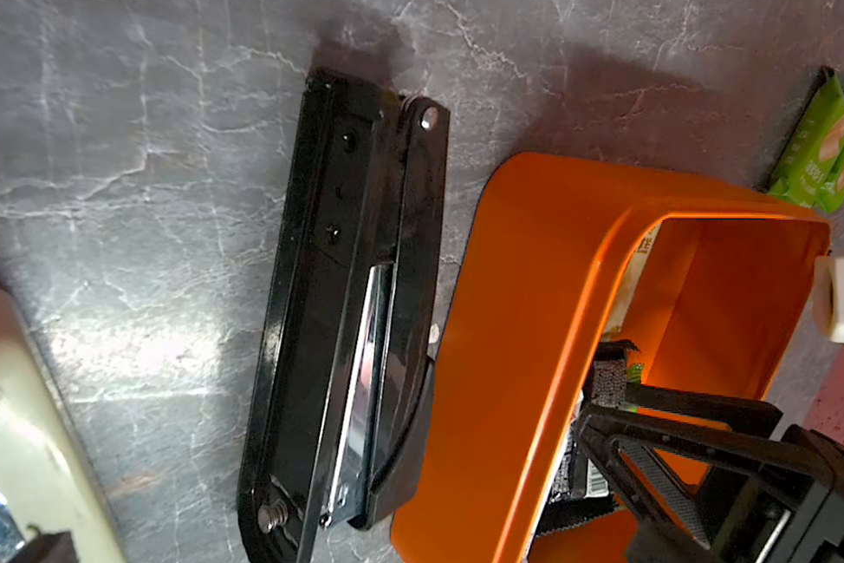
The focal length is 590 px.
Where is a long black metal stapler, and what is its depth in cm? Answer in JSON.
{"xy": [342, 388], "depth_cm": 16.6}
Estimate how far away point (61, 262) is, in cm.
14.5
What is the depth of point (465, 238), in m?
0.224
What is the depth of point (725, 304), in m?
0.317
